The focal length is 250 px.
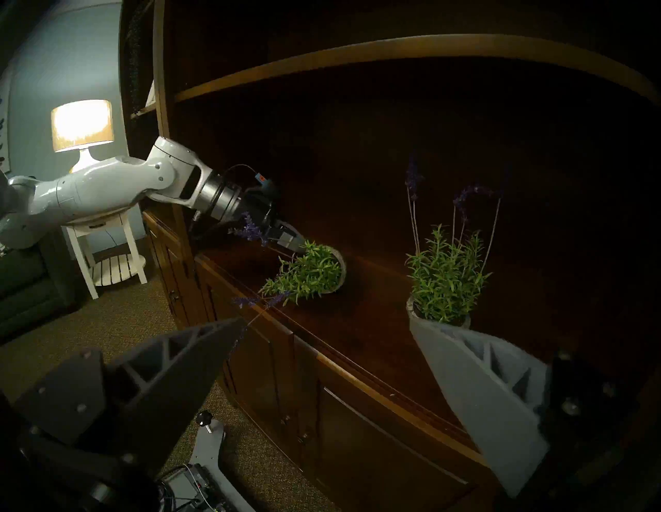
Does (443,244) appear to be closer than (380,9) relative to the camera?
Yes

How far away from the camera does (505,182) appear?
1.296 feet

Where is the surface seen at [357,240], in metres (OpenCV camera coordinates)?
(0.082, -0.036, 0.656)

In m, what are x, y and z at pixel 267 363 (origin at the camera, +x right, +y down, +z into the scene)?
(-0.133, 0.248, 0.555)

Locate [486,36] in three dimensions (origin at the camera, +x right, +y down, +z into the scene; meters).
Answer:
(0.117, -0.159, 0.144)

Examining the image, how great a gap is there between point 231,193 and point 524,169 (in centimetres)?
50.2

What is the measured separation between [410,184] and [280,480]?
3.423ft

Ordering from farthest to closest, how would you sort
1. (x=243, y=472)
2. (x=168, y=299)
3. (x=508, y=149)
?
(x=168, y=299), (x=243, y=472), (x=508, y=149)

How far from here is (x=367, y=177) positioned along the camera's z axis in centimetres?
57.6

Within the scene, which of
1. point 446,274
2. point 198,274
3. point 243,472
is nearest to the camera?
point 446,274

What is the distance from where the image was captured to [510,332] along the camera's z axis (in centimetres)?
42.7

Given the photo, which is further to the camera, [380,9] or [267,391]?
[267,391]

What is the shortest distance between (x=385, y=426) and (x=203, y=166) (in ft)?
1.682

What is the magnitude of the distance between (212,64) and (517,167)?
700 mm

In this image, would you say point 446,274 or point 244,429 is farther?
point 244,429

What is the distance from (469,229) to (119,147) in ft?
8.240

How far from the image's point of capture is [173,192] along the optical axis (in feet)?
1.328

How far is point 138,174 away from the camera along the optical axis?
0.359 metres

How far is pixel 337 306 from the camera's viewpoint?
19.41 inches

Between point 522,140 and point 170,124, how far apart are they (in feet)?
2.315

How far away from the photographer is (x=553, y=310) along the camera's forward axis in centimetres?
39.4

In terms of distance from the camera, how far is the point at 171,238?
0.782 meters

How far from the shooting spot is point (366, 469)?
0.429 meters
